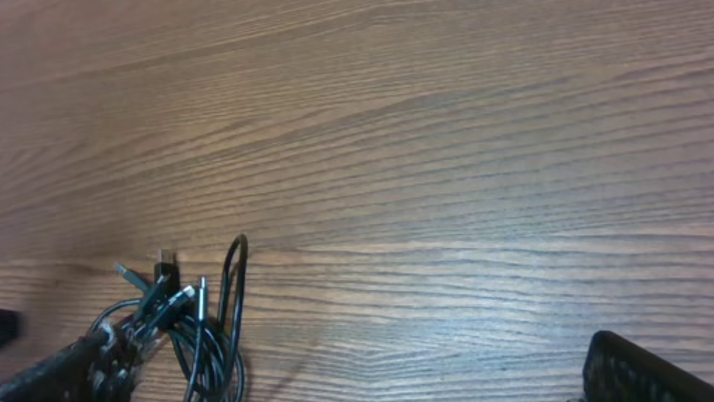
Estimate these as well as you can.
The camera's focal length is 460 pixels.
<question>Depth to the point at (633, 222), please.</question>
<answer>From where the picture was taken, the point at (633, 222) is about 0.282 metres away.</answer>
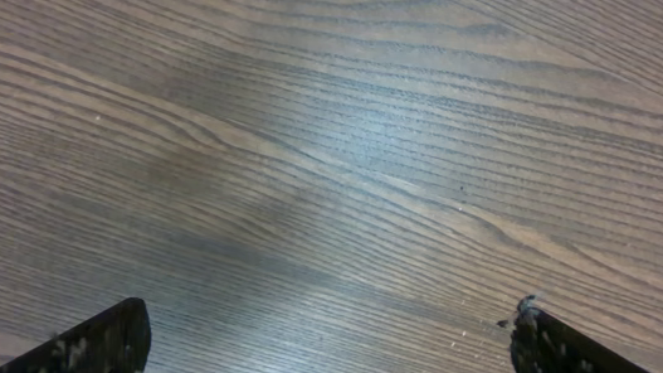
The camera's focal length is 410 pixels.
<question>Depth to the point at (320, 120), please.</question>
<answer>From where the picture was taken, the point at (320, 120) is about 0.254 metres away.</answer>
